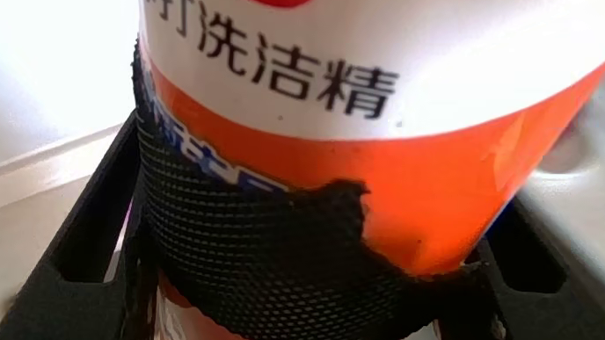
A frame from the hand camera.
Would you say the surface at column 279, row 210 sits under 11 cm away from the camera? (yes/no) -> yes
From the camera, how far is the surface at column 404, row 135? -> 6.3 cm
how far away is the surface at column 202, row 36 from the camera in this shot -> 5.9 cm
what is distance between the surface at column 202, row 36 and the surface at column 242, row 94 -> 0.8 cm
How far from the camera would you say the surface at column 242, row 94 is? -> 6.2 cm
What's the length of the vector from the surface at column 419, row 172 to the surface at column 404, row 135? -> 0.7 cm
Report the depth value at the surface at column 446, row 175. -> 6.9 cm
